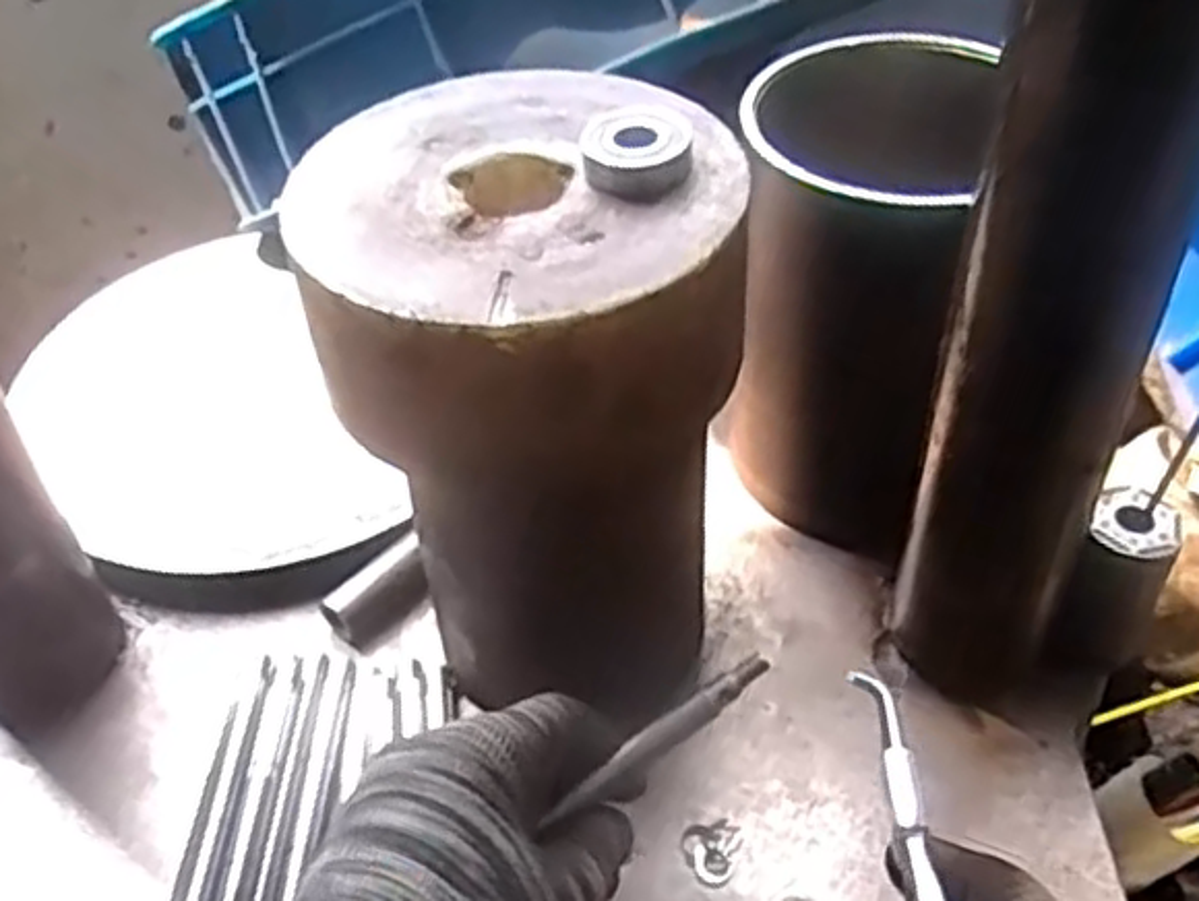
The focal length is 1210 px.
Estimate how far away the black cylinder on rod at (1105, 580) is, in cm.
48.4
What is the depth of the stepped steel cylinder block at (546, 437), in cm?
45.0
